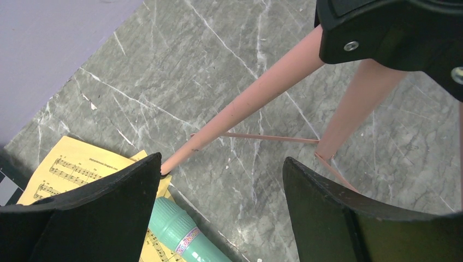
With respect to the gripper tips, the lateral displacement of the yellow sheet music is 0.227 meters to the left.
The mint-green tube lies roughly 0.169 meters from the fingertips.
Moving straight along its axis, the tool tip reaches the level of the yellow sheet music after 0.104 meters.
